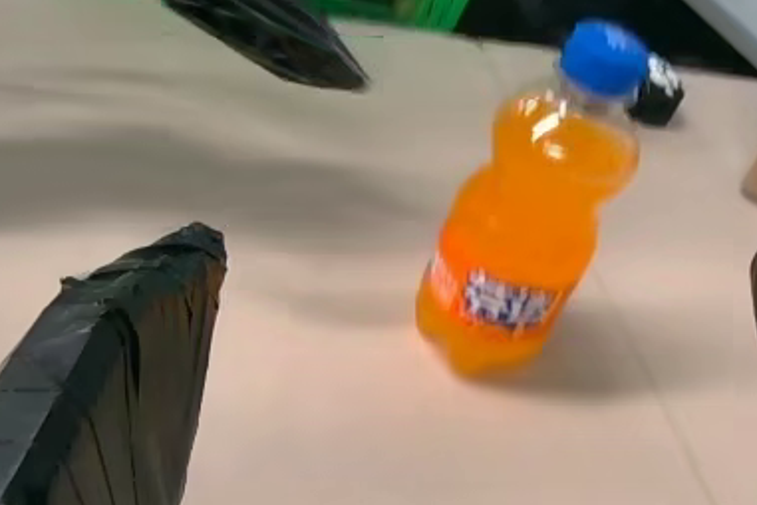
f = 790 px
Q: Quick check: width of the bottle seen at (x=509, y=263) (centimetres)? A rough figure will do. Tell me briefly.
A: 5 centimeters wide.
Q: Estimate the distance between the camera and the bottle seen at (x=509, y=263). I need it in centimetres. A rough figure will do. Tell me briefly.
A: Close to 30 centimeters.
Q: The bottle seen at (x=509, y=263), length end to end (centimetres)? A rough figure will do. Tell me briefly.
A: 15 centimeters.
